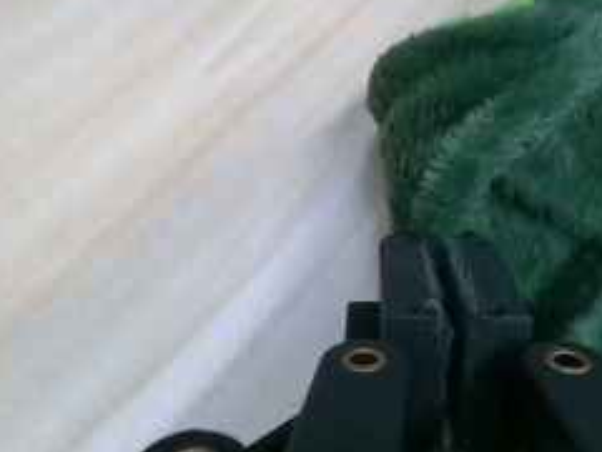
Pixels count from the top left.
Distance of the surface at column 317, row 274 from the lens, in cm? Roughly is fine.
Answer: 14 cm.
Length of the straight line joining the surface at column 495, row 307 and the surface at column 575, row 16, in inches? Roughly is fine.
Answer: Around 2 in, point to point.
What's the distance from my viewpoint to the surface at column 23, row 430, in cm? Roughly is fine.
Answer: Roughly 13 cm from the viewpoint.
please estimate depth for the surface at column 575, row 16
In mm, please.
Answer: It's roughly 94 mm from the lens.
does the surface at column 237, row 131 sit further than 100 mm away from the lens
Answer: Yes.
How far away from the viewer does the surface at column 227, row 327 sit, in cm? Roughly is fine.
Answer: It's 14 cm away.
